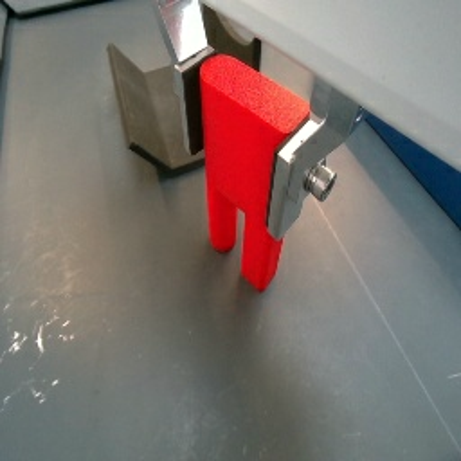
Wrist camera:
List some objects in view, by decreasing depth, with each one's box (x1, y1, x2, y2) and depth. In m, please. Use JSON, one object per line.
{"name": "metal angle bracket", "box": [108, 0, 261, 175], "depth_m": 0.270}
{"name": "metal angle bracket", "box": [267, 79, 364, 240], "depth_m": 0.110}

